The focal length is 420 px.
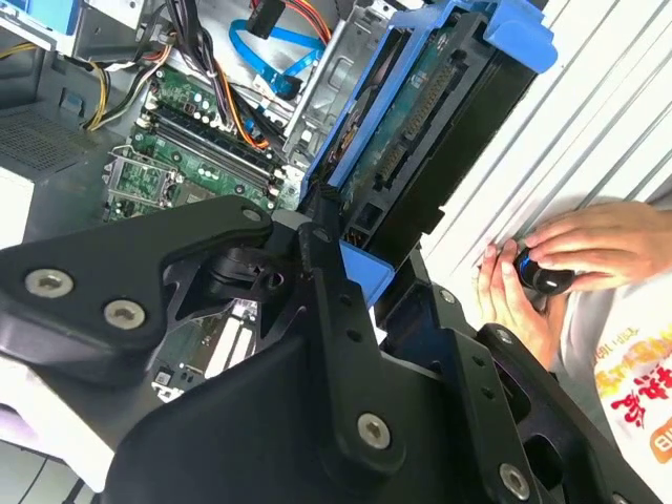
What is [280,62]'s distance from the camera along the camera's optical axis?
422 mm

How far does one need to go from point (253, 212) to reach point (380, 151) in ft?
0.140

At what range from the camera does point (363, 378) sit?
72 mm

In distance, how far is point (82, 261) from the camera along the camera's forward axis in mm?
71

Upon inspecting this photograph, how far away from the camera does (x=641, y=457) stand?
54.1 cm

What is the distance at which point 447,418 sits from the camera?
0.081m

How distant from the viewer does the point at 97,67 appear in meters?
0.378

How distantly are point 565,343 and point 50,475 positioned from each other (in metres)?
1.632

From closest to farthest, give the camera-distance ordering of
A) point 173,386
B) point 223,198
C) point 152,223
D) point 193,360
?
point 152,223
point 223,198
point 173,386
point 193,360

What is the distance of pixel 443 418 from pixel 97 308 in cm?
6.5

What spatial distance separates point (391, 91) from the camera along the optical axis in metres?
0.134

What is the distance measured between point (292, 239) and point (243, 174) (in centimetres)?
35.0

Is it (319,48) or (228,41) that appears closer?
(319,48)

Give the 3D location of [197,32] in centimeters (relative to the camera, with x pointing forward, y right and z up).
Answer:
(33.7, -11.1, 17.8)

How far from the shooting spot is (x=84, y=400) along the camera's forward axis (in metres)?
0.063

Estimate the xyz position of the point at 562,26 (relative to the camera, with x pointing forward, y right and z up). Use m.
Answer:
(0.398, 0.221, 0.216)

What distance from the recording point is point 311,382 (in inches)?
2.88

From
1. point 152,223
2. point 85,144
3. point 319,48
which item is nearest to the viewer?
point 152,223

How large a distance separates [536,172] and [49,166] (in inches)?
18.96

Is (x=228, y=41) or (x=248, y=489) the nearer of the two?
(x=248, y=489)

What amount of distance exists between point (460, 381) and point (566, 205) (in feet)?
1.554

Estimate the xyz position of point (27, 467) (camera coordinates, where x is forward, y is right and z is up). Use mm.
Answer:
(1378, -1024, -728)

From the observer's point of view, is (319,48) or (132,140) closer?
(319,48)
